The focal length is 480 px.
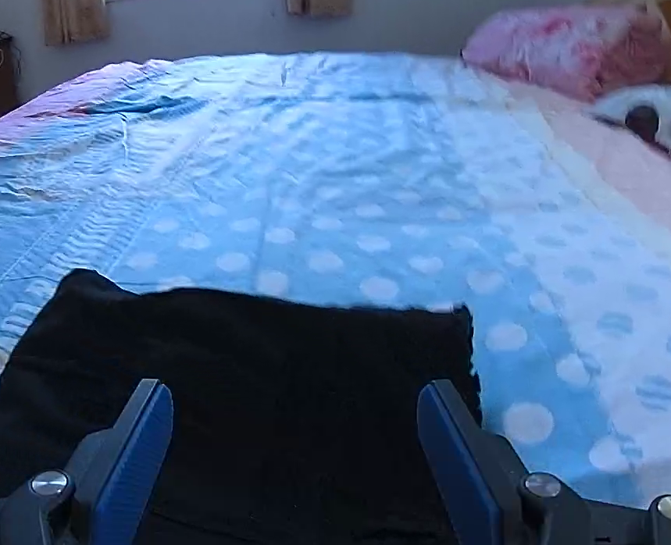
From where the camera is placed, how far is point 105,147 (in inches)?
27.60

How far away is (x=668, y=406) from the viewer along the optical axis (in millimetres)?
232

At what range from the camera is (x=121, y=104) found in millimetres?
945

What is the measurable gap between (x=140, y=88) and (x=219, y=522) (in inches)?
44.30

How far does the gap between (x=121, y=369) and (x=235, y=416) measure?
0.080m

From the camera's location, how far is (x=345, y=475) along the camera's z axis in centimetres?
22.4

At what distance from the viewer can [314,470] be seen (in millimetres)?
229

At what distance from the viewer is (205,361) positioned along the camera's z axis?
10.63 inches

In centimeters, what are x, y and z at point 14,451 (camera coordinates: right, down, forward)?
(-18.6, 10.8, 22.3)

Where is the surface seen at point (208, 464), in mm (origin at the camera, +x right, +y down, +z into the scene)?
(-65, 102, 235)

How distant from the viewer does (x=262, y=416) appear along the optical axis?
25.0 centimetres

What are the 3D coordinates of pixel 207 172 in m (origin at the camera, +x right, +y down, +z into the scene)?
(-0.167, -0.131, 0.606)

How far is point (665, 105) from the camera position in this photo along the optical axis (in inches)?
28.17

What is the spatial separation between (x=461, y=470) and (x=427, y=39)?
2.462 meters

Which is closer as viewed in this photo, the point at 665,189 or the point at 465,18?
the point at 665,189

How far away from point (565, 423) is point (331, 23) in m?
2.315

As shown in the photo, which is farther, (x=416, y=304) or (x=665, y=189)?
(x=665, y=189)

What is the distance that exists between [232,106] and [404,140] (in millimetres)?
376

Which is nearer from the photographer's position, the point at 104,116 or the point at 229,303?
the point at 229,303

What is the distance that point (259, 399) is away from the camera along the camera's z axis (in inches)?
10.06

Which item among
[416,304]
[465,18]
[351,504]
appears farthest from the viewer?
[465,18]

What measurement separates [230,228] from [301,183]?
0.124 meters

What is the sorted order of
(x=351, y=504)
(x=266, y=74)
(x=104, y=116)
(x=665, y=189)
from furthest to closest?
1. (x=266, y=74)
2. (x=104, y=116)
3. (x=665, y=189)
4. (x=351, y=504)
